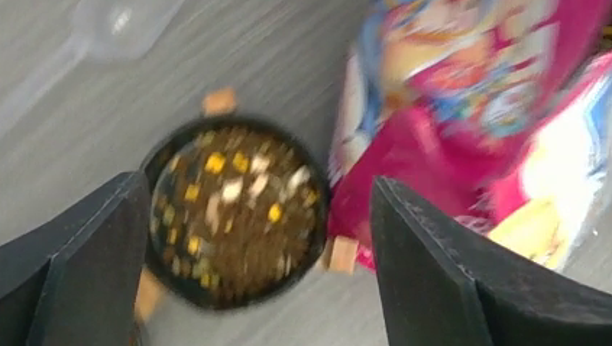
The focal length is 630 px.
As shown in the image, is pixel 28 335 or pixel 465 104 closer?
pixel 28 335

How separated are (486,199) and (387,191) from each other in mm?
84

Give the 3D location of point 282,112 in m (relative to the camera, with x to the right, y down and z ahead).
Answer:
(-0.018, -0.047, 0.471)

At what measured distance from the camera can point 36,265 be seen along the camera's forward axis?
87mm

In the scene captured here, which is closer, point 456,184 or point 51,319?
point 51,319

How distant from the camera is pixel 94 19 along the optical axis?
18.74 inches

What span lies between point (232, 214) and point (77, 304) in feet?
1.054

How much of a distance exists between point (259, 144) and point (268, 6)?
0.126m

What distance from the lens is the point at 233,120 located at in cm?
42.9

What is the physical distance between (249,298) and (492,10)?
25.8 centimetres

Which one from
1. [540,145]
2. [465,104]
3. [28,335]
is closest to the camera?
[28,335]

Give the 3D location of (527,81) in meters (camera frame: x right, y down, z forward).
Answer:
(0.071, -0.030, 0.204)

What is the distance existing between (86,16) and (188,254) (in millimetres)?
208

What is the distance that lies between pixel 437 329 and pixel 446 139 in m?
0.142

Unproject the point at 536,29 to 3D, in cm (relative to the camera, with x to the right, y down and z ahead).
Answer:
(7.5, -4.7, 20.5)

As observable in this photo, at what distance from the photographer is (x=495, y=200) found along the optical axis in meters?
0.205

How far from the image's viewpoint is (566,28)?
7.49 inches

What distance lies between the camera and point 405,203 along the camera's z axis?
0.121m

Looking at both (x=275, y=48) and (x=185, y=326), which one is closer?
(x=185, y=326)

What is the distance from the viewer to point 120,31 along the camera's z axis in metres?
0.476

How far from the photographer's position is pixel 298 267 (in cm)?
42.0

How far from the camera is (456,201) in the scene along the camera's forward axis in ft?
0.720

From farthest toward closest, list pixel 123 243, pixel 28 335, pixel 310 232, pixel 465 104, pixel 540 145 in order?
pixel 310 232 > pixel 465 104 > pixel 540 145 > pixel 123 243 > pixel 28 335
